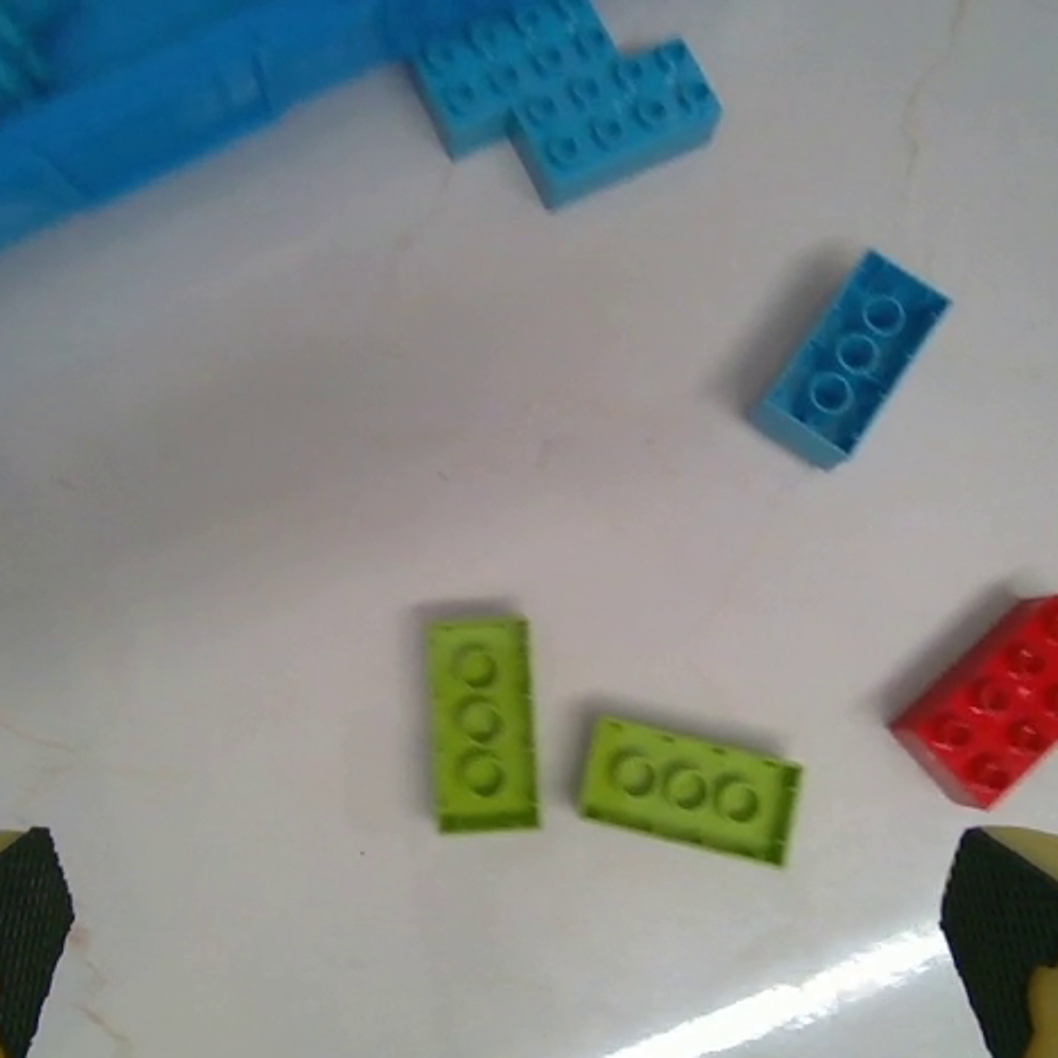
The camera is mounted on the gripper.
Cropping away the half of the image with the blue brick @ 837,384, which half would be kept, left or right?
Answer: left
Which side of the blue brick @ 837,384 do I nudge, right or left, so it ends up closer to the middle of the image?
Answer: right
